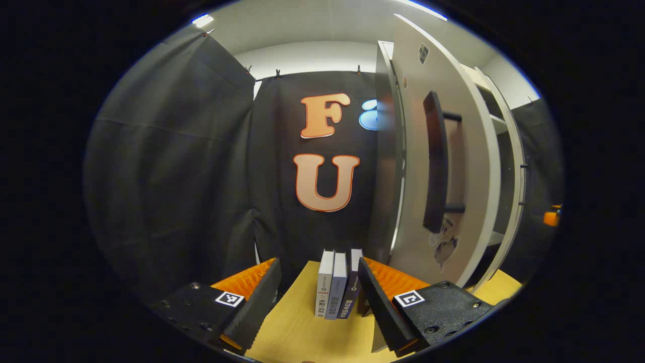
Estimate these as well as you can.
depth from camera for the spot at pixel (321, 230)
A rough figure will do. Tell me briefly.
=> Somewhere near 77 centimetres.
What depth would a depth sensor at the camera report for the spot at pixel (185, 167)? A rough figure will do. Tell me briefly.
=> Roughly 41 centimetres from the viewpoint.
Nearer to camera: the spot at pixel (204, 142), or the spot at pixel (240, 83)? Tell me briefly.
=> The nearer one is the spot at pixel (204, 142).
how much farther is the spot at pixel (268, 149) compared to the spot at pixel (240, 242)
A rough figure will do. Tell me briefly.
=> The spot at pixel (268, 149) is 13 centimetres farther back.
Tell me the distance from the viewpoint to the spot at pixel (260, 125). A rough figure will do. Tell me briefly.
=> Roughly 80 centimetres.
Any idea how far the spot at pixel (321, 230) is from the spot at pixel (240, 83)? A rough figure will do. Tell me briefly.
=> Roughly 104 centimetres.
